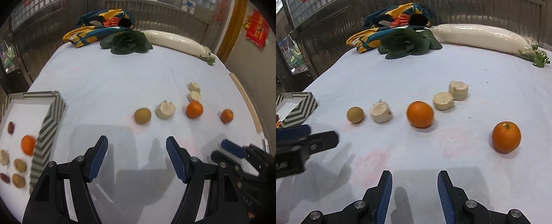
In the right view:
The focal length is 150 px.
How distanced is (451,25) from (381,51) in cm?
22.0

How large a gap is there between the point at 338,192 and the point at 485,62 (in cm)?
35.6

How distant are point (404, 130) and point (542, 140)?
0.18 m

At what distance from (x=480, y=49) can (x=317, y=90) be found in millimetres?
448

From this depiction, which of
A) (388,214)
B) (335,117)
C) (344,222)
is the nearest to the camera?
(344,222)

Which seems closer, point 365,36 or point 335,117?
point 335,117

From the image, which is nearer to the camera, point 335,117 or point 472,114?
point 472,114

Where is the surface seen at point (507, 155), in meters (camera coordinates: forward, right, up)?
(0.136, 0.100, -0.043)

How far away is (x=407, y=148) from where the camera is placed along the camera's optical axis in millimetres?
166

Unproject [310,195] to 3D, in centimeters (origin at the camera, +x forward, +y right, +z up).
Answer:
(13.1, -12.6, -9.4)

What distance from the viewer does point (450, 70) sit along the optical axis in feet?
0.94

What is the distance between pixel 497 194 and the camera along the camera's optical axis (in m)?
0.11

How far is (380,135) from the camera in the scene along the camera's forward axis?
187 mm

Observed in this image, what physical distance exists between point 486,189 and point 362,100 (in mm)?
230

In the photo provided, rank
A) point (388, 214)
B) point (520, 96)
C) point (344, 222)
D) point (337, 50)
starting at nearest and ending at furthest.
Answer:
point (344, 222), point (388, 214), point (520, 96), point (337, 50)

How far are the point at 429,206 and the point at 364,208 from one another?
69mm

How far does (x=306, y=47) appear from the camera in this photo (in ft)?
2.95

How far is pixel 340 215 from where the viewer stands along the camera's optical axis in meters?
0.06

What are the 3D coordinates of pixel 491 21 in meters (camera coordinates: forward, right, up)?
(0.472, 0.300, 0.375)

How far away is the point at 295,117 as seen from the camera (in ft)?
0.76

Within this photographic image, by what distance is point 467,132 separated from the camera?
16.9 cm

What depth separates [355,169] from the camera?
0.15m
